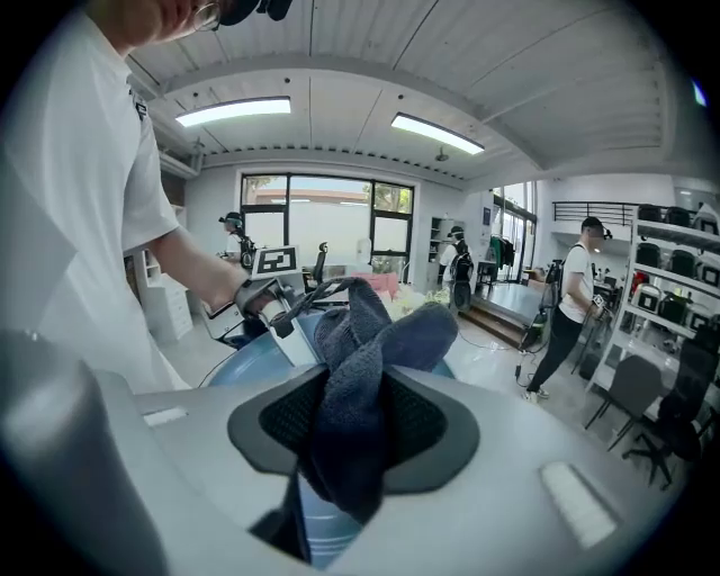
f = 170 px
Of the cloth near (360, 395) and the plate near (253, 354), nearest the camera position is the cloth.
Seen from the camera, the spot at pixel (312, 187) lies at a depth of 9.9 ft.
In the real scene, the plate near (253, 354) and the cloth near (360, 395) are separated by 0.6 ft, point to point.
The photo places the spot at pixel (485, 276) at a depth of 12.0 ft.
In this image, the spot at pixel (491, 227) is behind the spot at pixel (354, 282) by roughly 11.5 ft.
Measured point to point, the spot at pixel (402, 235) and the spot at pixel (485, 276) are 7.9 ft apart.
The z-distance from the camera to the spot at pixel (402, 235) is 11.7 ft.
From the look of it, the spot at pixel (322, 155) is 8.6 ft from the camera.
